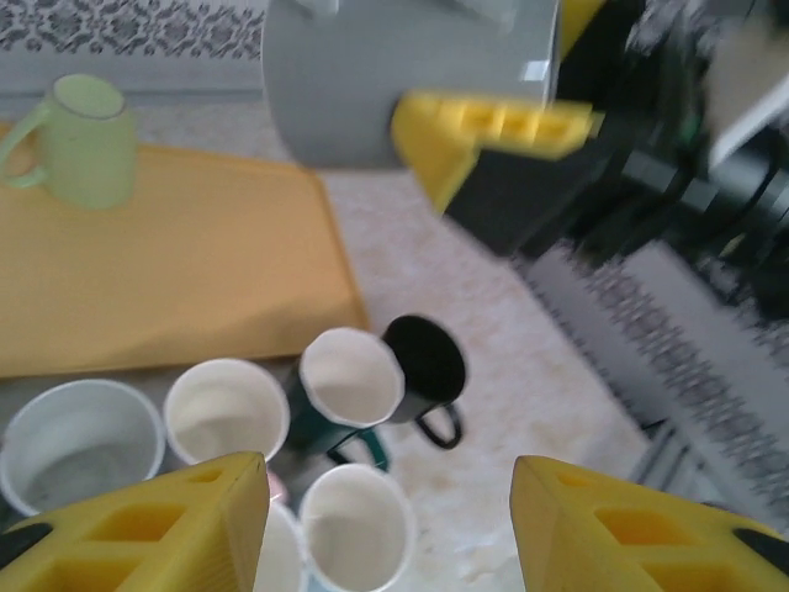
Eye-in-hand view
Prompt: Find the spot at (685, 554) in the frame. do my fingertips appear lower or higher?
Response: Higher.

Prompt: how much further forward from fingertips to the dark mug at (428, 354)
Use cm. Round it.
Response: Approximately 34 centimeters.

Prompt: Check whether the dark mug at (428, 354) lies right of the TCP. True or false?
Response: True.

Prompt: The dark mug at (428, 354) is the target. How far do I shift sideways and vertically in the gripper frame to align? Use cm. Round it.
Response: Right 4 centimeters, then down 19 centimeters.

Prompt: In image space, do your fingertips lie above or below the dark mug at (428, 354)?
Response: Below.

